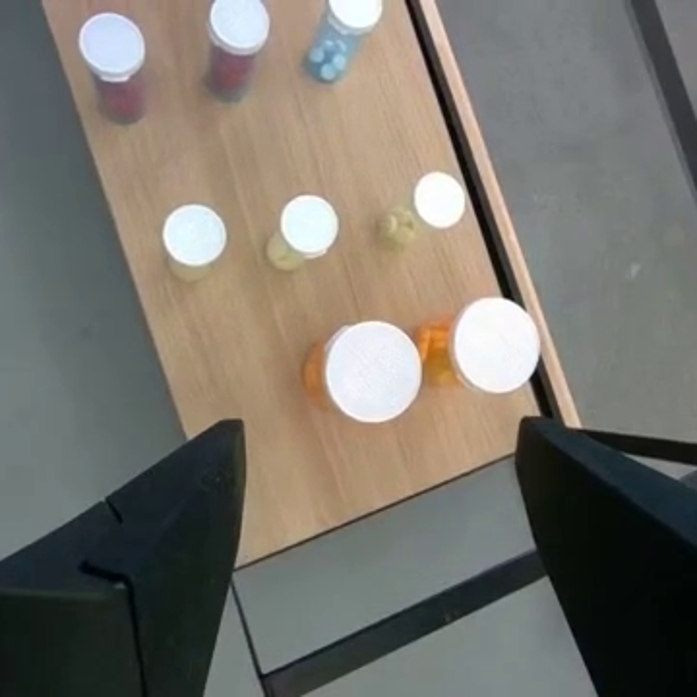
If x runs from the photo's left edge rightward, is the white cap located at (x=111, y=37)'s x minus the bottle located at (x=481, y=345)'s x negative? yes
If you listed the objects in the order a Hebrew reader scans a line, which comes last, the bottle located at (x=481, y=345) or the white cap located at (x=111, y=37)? the white cap
